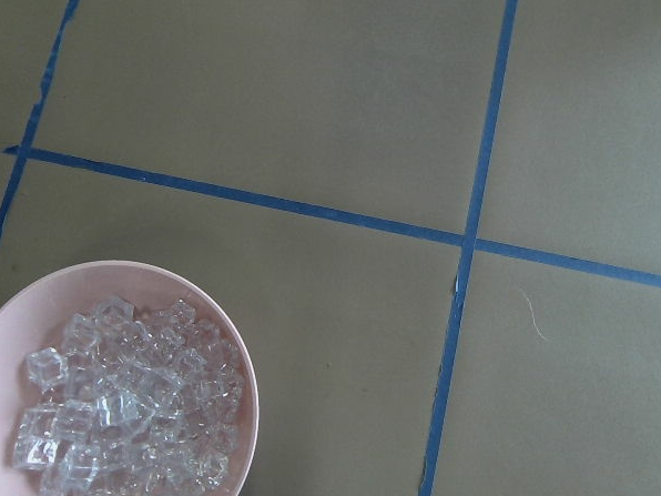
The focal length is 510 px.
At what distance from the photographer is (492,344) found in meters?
0.428

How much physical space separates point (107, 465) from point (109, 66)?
34.4 centimetres

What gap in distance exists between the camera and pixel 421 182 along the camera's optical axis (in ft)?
1.479

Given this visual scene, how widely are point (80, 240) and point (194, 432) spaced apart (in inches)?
7.76

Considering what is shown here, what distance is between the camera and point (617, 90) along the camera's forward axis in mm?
461

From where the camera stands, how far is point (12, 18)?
0.483m

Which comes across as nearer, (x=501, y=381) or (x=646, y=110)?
(x=501, y=381)

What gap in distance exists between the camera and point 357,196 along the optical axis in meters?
0.450

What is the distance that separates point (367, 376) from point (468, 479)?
0.373ft

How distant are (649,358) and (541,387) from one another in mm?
94

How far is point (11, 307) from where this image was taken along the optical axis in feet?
1.143

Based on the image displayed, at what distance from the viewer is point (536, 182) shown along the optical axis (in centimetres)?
44.9

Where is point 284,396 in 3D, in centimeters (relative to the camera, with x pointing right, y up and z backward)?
(-3.8, -12.3, -42.5)

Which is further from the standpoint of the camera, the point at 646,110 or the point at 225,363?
the point at 646,110

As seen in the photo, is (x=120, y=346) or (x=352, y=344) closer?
(x=120, y=346)

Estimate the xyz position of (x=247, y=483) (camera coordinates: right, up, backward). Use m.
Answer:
(-0.067, -0.190, -0.416)

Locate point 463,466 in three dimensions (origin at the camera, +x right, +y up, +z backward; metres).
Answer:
(0.107, -0.176, -0.414)

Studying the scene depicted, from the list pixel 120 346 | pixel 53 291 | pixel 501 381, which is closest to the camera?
pixel 53 291

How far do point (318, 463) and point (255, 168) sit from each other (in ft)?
0.837

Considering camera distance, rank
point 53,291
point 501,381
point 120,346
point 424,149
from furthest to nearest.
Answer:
1. point 424,149
2. point 501,381
3. point 120,346
4. point 53,291

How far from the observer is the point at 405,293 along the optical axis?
0.436 meters

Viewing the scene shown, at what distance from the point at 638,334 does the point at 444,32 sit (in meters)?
0.315

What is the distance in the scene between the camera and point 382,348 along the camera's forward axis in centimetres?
43.0
